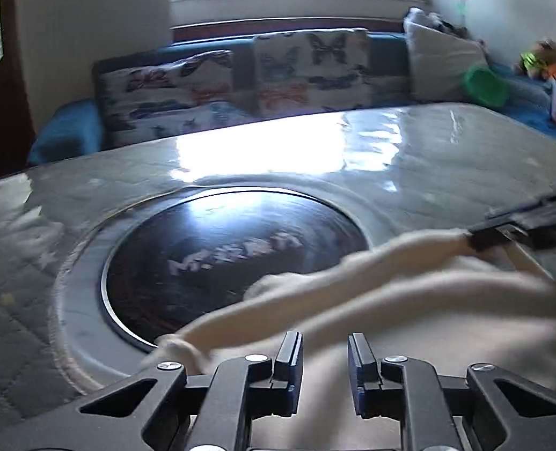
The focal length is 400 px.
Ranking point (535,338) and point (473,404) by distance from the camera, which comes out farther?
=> point (535,338)
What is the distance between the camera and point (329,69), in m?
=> 1.86
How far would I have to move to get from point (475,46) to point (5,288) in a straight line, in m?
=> 2.59
